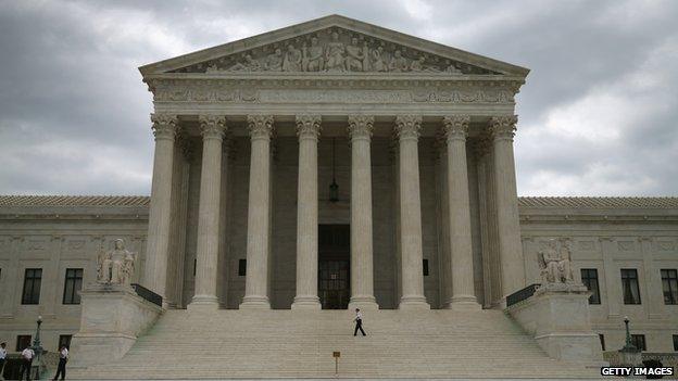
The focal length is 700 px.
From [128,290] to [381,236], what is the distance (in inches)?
752

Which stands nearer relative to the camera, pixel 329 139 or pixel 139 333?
pixel 139 333

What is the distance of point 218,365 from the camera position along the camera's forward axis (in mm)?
28812

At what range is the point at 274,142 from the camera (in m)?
46.5

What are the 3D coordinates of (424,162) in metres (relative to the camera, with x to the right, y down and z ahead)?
(5.71, -1.89, 47.12)

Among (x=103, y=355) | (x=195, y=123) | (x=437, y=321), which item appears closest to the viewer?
(x=103, y=355)

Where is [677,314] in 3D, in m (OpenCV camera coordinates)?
(22.35, 8.18, 46.50)

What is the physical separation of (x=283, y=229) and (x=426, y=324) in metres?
14.7

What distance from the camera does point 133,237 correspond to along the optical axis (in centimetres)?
4734

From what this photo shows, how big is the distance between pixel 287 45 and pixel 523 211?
19673 mm

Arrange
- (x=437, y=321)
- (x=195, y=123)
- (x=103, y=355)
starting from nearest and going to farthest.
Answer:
(x=103, y=355)
(x=437, y=321)
(x=195, y=123)

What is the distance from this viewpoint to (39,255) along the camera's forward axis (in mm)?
46938

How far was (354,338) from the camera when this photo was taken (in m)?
32.8

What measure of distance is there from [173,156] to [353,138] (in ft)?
35.2

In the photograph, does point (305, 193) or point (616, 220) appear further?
point (616, 220)

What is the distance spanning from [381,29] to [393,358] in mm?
20328

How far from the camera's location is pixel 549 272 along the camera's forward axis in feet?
107

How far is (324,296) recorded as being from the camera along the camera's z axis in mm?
46000

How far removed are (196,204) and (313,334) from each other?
15599 mm

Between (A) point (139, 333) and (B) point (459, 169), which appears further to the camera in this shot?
(B) point (459, 169)

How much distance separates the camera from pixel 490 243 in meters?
43.6

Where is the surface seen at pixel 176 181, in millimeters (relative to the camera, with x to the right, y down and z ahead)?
(-9877, -529, 42812)

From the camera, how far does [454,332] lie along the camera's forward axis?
111 ft
